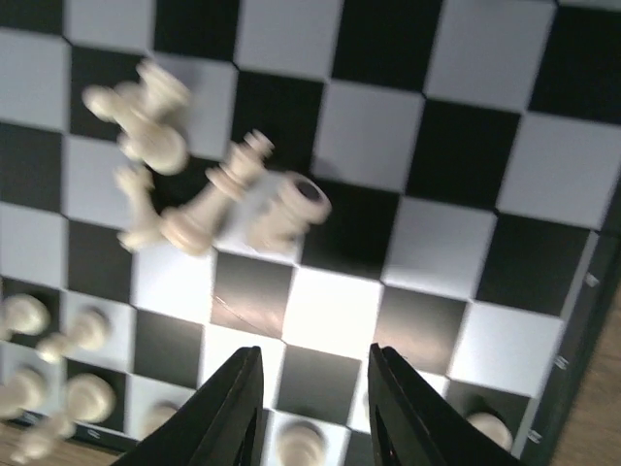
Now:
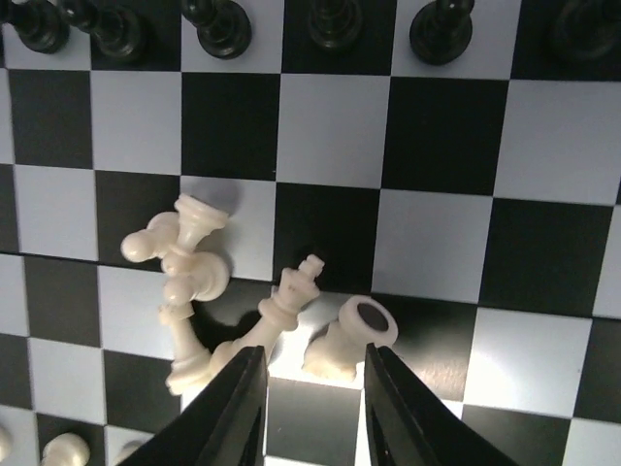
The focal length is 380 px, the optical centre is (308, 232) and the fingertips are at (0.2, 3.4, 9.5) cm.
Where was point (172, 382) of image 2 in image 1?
[126, 238]
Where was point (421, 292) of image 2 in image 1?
[355, 179]
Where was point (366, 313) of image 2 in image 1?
[305, 190]
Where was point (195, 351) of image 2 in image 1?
[150, 215]
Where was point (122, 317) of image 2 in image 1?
[85, 187]
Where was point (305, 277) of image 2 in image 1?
[253, 151]
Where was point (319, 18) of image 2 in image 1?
out of view
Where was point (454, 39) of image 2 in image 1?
out of view
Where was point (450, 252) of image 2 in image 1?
[383, 144]
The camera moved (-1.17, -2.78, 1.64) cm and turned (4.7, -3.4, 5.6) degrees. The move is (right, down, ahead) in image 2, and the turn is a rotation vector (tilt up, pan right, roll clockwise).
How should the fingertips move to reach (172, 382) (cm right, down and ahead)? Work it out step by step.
Match in image 1: (126, 238)
Lens distortion: small
Without the rotation = (126, 238) rotated by (-4.7, 3.4, -5.6) degrees = (155, 285)
Disparity in y = 285 − 382 = -97 px
Pixels from centre = 285 − 232 = 53 px
Depth = (focal length × move down − pixels from centre × move ahead) / disparity = (380 × (-2.78) − 53 × 1.64) / (-97) = (-1056.4 − 86.92) / (-97) = -1143.32 / (-97) = 11.8 cm
Right of the camera = (x − centre x) × depth / focal length = (172 − 308) × 11.8 / 380 = -4.2 cm
Down from the camera = (y − centre y) × depth / focal length = (382 − 232) × 11.8 / 380 = 4.7 cm
From the fingertips = (right, down, depth) − fingertips = (-4.2, 4.7, 11.8) − (0.2, 3.4, 9.5) = (-4.4, 1.3, 2.3) cm
Between the fingers? no
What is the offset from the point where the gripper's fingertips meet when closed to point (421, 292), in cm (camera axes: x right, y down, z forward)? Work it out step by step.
Match in image 1: (355, 179)
Lens distortion: small
Without the rotation = (355, 179) rotated by (-4.7, 3.4, -5.6) degrees = (374, 205)
Disparity in y = 205 − 292 = -87 px
Pixels from centre = 205 − 232 = -27 px
Depth = (focal length × move down − pixels from centre × move ahead) / disparity = (380 × (-2.78) − (-27) × 1.64) / (-87) = (-1056.4 − (-44.28)) / (-87) = -1012.12 / (-87) = 11.6 cm
Right of the camera = (x − centre x) × depth / focal length = (421 − 308) × 11.6 / 380 = 3.4 cm
Down from the camera = (y − centre y) × depth / focal length = (292 − 232) × 11.6 / 380 = 1.8 cm
From the fingertips = (right, down, depth) − fingertips = (3.4, 1.8, 11.6) − (0.2, 3.4, 9.5) = (3.2, -1.6, 2.1) cm
Between the fingers? no
